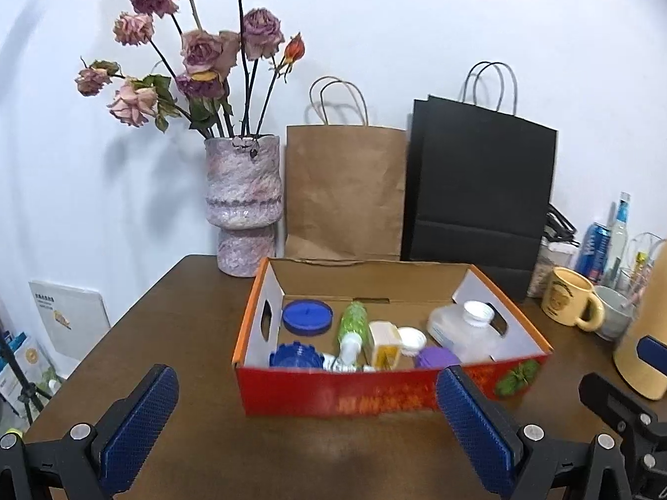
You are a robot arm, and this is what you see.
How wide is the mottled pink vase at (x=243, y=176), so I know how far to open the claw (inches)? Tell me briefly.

Probably around 5 in.

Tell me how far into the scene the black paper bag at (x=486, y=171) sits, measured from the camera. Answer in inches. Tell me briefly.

About 16 in from the camera.

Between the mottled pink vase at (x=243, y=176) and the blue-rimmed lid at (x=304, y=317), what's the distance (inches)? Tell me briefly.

Best guess: 9 in.

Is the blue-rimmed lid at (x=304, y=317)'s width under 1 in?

No

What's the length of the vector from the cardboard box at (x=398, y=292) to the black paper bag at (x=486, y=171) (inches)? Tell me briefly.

Looks like 9 in.

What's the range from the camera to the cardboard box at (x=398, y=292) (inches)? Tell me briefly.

Roughly 18 in from the viewpoint.

